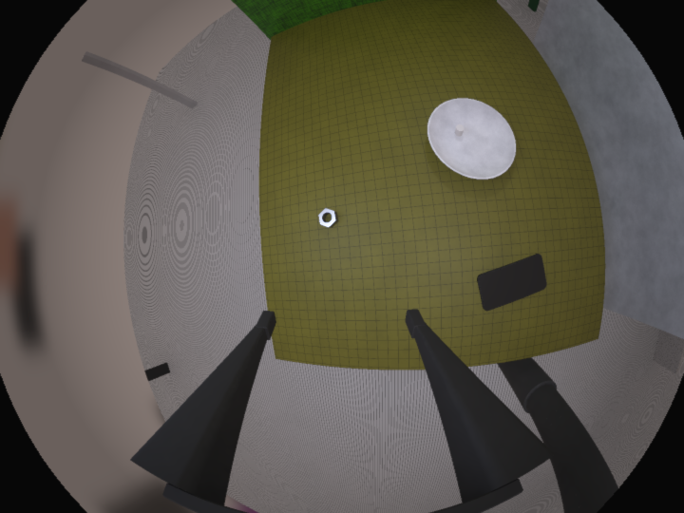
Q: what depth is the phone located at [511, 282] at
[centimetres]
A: 32.0 centimeters or so.
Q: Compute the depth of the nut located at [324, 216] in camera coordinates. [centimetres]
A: About 43.1 centimeters.
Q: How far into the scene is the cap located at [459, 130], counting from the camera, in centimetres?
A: The depth is 32.4 centimeters.
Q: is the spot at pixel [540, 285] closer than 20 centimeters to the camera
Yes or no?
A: no
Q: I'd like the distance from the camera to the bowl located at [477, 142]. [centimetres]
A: Roughly 33.2 centimeters.
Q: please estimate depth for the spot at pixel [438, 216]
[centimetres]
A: 37.0 centimeters, roughly.
